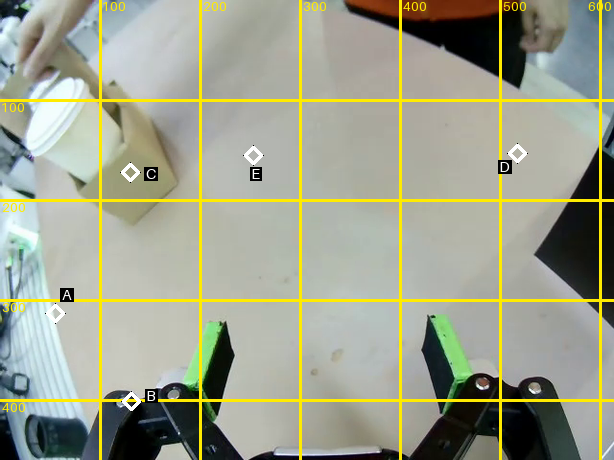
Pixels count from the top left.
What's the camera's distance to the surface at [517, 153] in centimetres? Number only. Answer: 27.8
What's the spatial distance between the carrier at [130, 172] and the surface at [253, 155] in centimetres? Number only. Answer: 14.1
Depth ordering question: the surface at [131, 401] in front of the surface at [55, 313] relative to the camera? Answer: yes
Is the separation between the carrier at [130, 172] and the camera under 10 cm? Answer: no
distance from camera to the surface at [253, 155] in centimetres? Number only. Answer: 37.5
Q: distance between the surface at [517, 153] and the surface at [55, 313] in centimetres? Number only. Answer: 59.6
